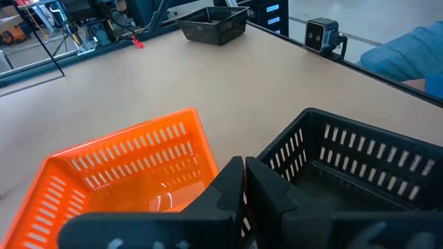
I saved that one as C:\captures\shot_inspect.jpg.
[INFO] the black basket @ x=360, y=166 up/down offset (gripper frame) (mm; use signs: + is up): -37
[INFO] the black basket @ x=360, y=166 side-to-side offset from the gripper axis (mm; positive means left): -102
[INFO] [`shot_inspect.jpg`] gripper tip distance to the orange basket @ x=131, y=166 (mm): 171
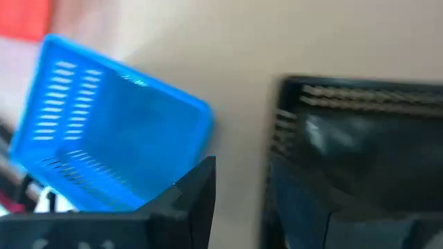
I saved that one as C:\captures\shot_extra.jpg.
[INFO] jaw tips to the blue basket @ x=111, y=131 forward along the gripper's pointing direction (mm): 126
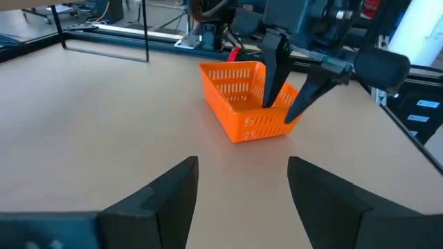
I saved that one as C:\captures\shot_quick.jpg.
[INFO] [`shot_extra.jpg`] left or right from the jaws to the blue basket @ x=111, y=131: left
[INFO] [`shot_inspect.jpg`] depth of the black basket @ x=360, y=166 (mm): 182
